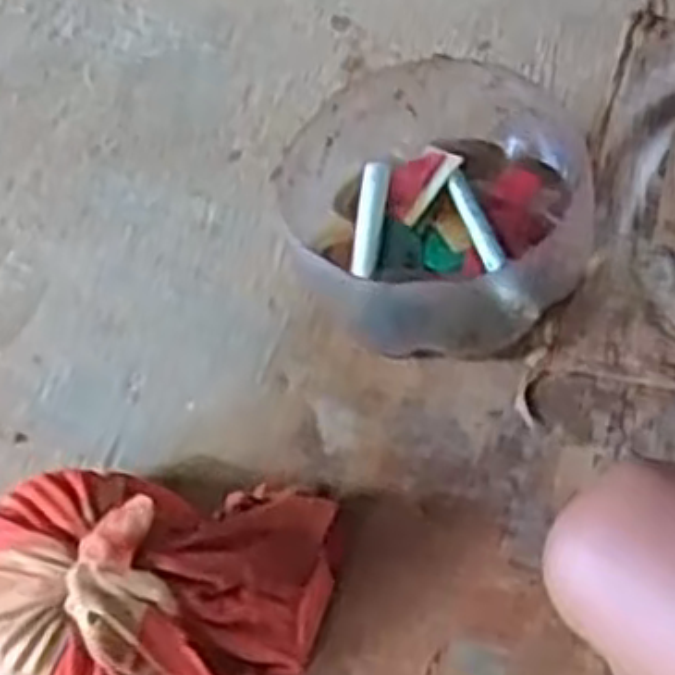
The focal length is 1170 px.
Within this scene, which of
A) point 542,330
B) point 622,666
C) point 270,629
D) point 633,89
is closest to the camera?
point 622,666

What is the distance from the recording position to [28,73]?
121.0 centimetres

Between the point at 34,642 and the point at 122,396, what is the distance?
22.1 centimetres

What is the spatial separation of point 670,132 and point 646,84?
0.188 feet

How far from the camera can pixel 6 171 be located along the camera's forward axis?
3.743 feet

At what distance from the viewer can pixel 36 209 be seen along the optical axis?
3.610 feet

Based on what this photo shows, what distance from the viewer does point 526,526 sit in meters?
0.84

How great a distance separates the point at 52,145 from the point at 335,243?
0.33 metres

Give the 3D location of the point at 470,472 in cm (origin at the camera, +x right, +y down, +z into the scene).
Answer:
(9.9, 10.0, 86.8)

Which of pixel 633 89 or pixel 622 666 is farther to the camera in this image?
pixel 633 89

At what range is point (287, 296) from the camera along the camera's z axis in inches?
39.63

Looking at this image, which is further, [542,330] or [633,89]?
[633,89]

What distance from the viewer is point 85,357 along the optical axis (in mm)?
998

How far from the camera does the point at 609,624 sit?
0.57 meters

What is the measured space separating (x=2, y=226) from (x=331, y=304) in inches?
15.13

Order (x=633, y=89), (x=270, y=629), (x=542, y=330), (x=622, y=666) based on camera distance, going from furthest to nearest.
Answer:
(x=633, y=89), (x=542, y=330), (x=270, y=629), (x=622, y=666)

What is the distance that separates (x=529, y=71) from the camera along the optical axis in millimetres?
1114

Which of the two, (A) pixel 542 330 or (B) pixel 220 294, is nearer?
(A) pixel 542 330

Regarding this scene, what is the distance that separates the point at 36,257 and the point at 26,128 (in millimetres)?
167

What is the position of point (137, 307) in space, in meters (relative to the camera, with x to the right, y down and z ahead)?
(-0.163, -0.026, 1.019)

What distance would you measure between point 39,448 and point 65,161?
0.30 m

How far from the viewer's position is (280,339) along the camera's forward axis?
0.96 metres

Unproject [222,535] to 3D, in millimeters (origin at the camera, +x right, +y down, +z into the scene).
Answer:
(-74, 132, 812)
